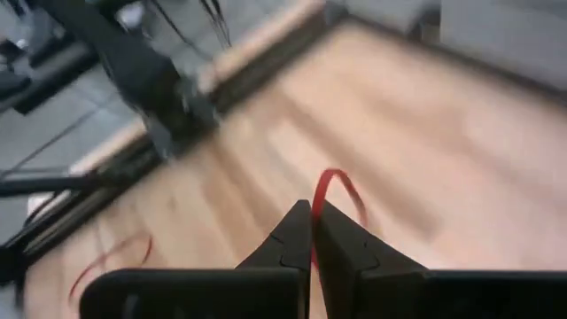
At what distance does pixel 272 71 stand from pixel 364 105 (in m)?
0.198

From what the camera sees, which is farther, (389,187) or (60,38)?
(60,38)

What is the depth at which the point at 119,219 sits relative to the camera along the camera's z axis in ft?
1.550

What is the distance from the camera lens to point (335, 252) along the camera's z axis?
0.242 feet

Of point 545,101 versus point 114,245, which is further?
point 114,245

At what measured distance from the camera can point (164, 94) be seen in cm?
44.2

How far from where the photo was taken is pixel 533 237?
0.894 ft

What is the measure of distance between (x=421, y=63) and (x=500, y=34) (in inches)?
4.44

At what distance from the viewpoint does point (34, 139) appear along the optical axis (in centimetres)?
267.4

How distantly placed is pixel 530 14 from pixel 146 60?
0.559 metres

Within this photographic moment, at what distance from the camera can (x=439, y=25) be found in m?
0.456

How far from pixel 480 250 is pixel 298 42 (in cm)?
44.8

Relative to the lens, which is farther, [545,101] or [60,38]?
[60,38]

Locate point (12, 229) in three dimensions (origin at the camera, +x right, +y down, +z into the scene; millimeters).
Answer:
(-488, 122, 512)

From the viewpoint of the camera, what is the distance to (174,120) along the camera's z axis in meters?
0.479

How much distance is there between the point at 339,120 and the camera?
1.415ft

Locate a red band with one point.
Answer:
[337,191]

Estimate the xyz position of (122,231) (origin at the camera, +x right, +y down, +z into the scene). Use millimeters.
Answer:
(-258, 113, 455)
